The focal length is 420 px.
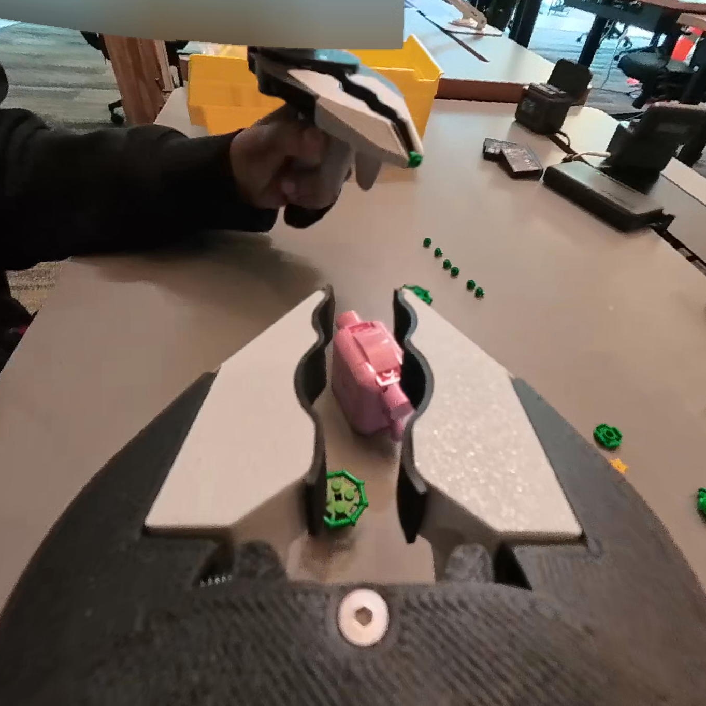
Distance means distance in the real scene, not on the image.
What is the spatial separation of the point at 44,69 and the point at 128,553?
402.9 cm

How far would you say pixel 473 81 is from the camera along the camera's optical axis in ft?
2.35

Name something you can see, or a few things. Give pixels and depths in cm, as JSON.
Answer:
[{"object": "pink brick assembly", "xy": [366, 370], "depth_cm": 22.3}, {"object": "yellow bin", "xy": [234, 96], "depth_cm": 46.1}]

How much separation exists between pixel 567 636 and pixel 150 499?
0.202ft

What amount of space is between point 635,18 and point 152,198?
2.74 metres

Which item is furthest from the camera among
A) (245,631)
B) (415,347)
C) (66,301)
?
(66,301)

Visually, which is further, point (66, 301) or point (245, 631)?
point (66, 301)

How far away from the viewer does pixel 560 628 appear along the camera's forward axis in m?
0.05

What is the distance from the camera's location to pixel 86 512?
6.8 centimetres

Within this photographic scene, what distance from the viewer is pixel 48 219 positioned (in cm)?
33.0

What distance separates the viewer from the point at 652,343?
1.060 feet

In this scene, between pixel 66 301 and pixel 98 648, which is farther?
pixel 66 301

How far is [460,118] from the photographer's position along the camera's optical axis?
0.66 m

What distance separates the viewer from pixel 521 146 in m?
0.53

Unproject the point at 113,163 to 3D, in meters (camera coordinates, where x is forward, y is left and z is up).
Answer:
(0.325, 0.187, 0.151)

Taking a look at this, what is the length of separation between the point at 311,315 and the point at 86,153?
0.33m

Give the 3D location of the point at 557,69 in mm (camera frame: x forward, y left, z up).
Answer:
(623, -325, 453)

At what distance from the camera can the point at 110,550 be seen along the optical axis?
0.208ft
